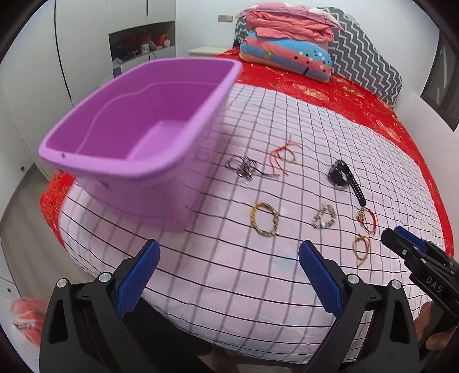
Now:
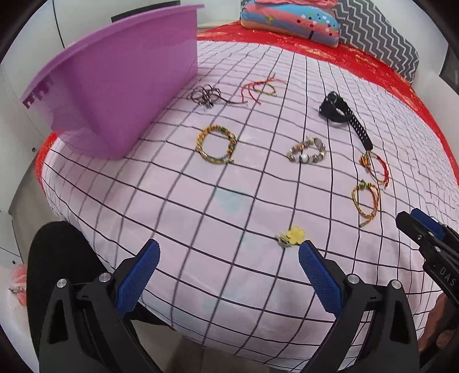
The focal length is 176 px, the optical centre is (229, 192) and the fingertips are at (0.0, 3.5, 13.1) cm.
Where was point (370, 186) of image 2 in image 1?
[364, 238]
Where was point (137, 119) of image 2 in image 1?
[191, 191]
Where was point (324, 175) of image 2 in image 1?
[335, 236]
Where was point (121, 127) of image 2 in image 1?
[182, 203]
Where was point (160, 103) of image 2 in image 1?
[203, 171]
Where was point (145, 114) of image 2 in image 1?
[195, 184]
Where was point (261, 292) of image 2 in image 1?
[306, 316]
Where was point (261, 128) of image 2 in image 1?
[292, 201]
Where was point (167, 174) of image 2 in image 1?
[235, 249]
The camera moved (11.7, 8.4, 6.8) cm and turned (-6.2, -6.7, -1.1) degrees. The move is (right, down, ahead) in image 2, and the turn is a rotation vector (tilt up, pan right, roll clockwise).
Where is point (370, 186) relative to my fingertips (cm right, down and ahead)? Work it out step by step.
Match in image 1: (364, 238)
Lens distortion: too large to triangulate
Depth by eye ≈ 20.5 cm
Right of the camera ≈ 21.5 cm
Down from the camera ≈ -0.9 cm
Offset = (right, down, depth) − fingertips = (21.5, -0.9, 20.5) − (0.0, 3.5, 13.1) = (21.5, -4.4, 7.4) cm
Would closing now pinch that exact spot? no
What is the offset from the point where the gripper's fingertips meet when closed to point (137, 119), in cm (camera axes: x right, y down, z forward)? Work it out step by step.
Match in image 1: (191, 191)
Lens distortion: too large to triangulate
Depth by eye ≈ 22.3 cm
Right of the camera ≈ -13.9 cm
Down from the camera ≈ -11.0 cm
Offset = (right, down, depth) − fingertips = (-13.9, -11.0, 22.3) − (0.0, 3.5, 13.1) = (-13.9, -14.5, 9.2) cm
Would closing now pinch that exact spot? no
